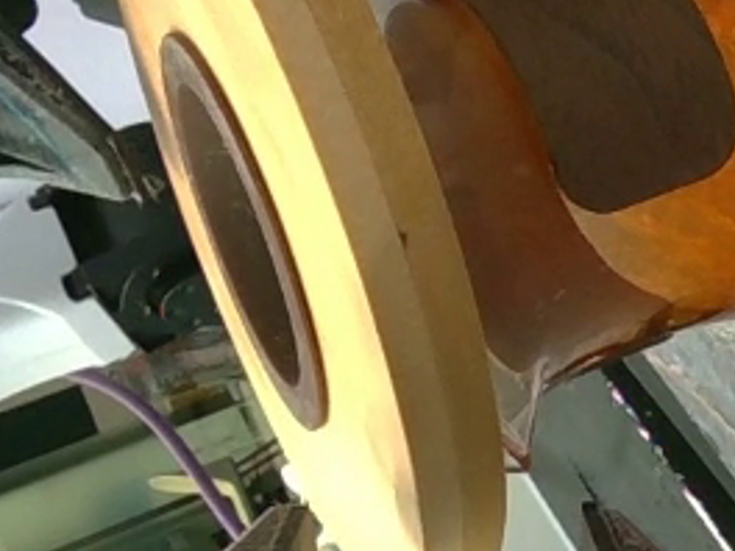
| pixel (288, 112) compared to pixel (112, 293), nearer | pixel (288, 112) |
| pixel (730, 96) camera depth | 16.4 centimeters |
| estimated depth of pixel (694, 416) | 37.5 centimeters |
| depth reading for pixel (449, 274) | 13.0 centimeters |
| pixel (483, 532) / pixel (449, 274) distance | 3.6 centimeters |
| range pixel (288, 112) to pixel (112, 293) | 36.2 centimeters |
